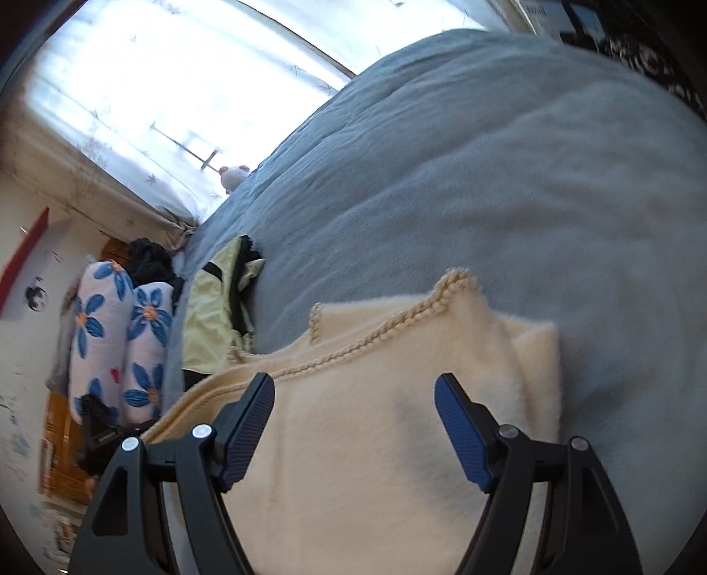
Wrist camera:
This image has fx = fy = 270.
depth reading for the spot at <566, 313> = 0.159 m
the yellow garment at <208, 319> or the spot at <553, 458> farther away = The yellow garment at <208, 319>
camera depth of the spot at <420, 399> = 0.190 m
